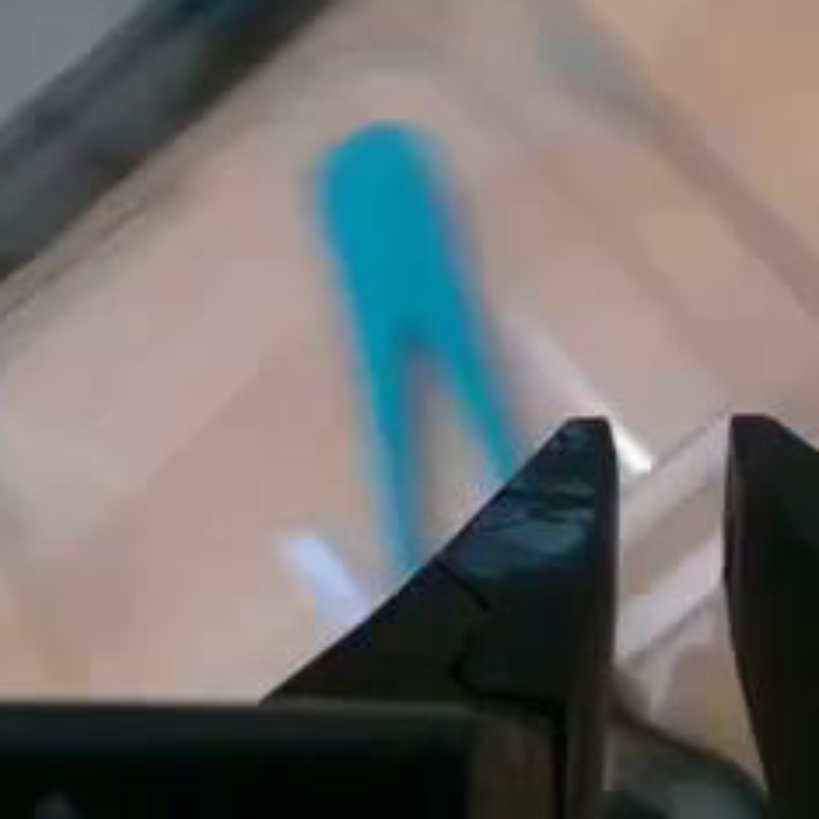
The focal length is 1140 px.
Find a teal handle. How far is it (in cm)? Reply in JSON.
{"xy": [400, 344], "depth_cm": 23.6}
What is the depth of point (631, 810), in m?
0.196
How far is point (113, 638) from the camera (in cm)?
23.0
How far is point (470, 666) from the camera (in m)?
0.061
